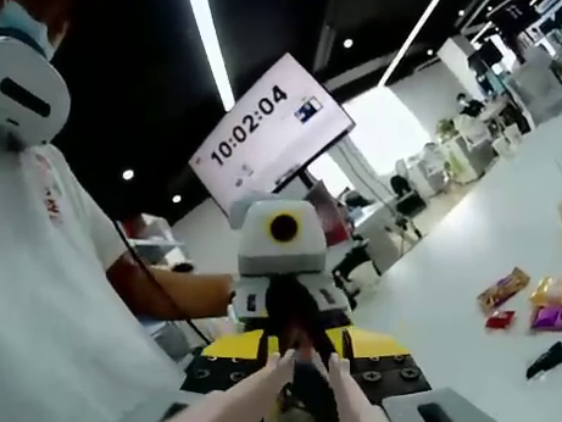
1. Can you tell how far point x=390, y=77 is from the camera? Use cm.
Depth: 482.6 cm.
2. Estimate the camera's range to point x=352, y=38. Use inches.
129.3 in, roughly.
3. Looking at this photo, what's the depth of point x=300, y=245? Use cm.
21.3 cm or so.
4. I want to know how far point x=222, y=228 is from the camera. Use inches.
That's 161.0 in.
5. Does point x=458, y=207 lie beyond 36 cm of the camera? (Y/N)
Y
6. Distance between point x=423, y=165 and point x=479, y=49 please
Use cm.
Approximately 237.7 cm.
